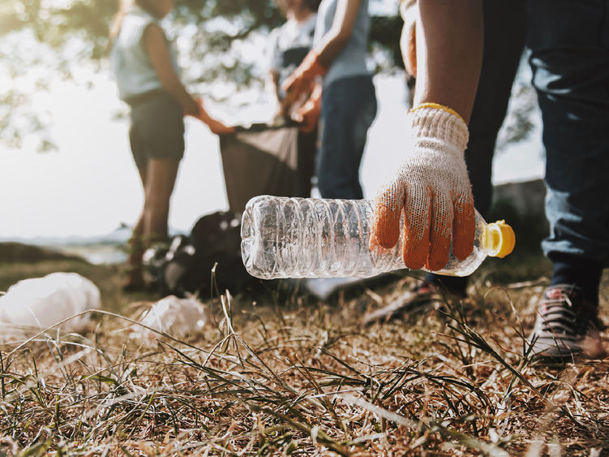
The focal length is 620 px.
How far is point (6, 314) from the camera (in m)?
1.028
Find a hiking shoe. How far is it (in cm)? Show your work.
Location: (410, 303)
Endpoints: (362, 321), (460, 294)
Apparent size = √((460 - 362)² + (321 - 294)²) = 102 px
True size ≈ 18.3 cm
Depth = focal length × true size / apparent size = 620 × 18.3 / 102 = 111.2 cm
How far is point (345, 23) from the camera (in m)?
1.532
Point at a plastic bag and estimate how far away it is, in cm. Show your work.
Location: (171, 319)
Endpoints: (132, 329), (204, 311)
Apparent size = √((204 - 132)² + (329 - 311)²) = 74 px
True size ≈ 12.6 cm
Depth = focal length × true size / apparent size = 620 × 12.6 / 74 = 105.6 cm
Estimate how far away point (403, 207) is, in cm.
68.7
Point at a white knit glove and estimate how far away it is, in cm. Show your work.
Location: (429, 192)
Endpoints: (418, 269), (440, 105)
Apparent size = √((440 - 418)² + (269 - 105)²) = 165 px
True size ≈ 18.4 cm
Depth = focal length × true size / apparent size = 620 × 18.4 / 165 = 69.1 cm
